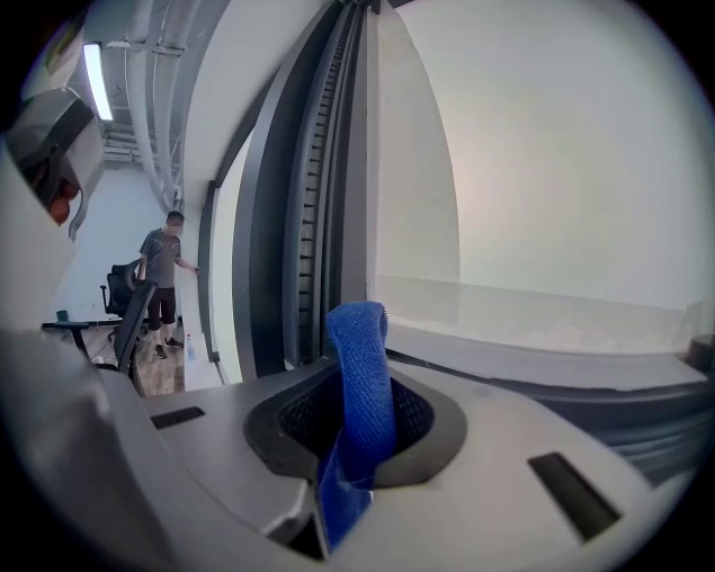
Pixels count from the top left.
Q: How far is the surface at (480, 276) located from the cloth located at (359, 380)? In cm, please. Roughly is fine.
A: 12 cm
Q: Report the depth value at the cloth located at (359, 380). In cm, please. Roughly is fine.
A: 7 cm
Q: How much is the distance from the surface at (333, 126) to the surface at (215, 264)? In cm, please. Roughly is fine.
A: 144 cm
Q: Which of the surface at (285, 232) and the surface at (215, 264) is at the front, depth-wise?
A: The surface at (285, 232)
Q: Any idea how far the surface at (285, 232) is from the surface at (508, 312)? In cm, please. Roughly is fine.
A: 20 cm
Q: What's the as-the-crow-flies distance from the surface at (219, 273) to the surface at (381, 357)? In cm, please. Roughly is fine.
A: 132 cm
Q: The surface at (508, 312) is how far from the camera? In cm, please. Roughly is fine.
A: 11 cm
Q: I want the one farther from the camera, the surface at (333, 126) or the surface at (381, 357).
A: The surface at (333, 126)
